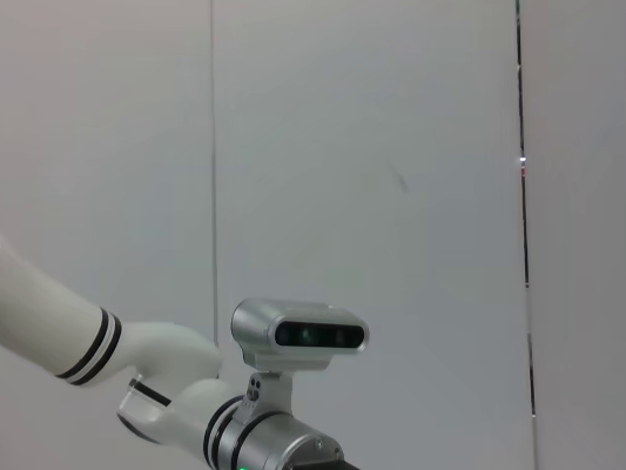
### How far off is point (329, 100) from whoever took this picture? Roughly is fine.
Approx. 92 centimetres

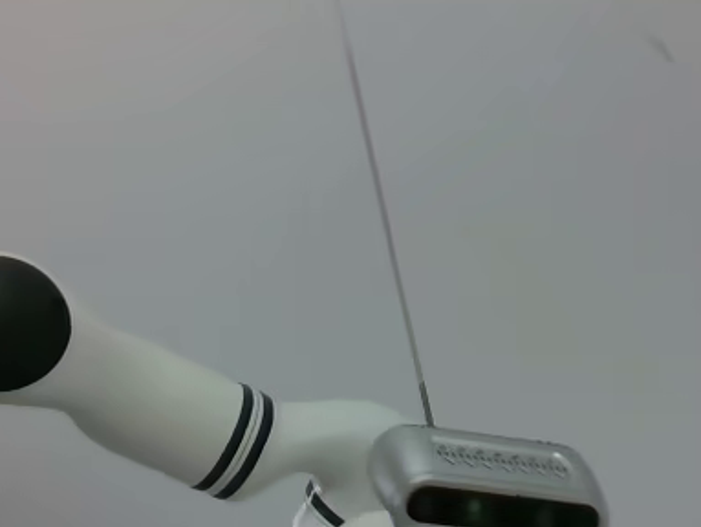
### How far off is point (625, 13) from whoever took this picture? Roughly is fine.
Approx. 90 centimetres

